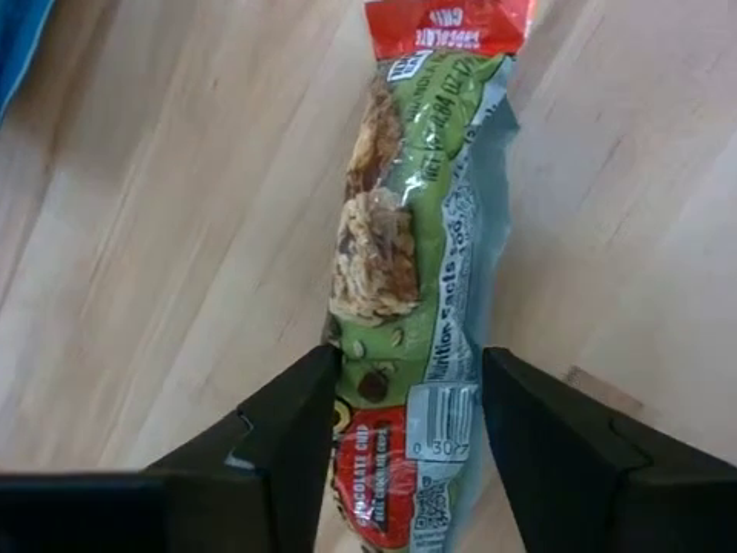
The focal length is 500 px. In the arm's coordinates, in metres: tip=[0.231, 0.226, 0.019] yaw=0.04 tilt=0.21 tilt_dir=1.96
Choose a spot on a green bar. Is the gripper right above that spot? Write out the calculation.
Green bar: at (415, 263)
Spot straight below the gripper: (409, 367)
Gap right in the picture ≈ 0.001 m
Gap up in the picture ≈ 0.025 m
Picture right, in the arm's axes = (cos(yaw), sin(yaw)) = (cos(0.04), sin(0.04)) = (0.999, 0.040)
Picture up, in the arm's axes = (-sin(yaw), cos(yaw)) = (-0.040, 0.999)
Move = gap right × picture right + gap up × picture up = 0.001 × (0.999, 0.040) + 0.025 × (-0.040, 0.999) = (0.000, 0.025) m
Goal = tip + move = (0.231, 0.226) + (0.000, 0.025) = (0.231, 0.251) m
Distance to move = √(0.000² + 0.025²) = 0.025 m
Lined up (within 0.02 m)? 0.025 ≥ 0.02, so no
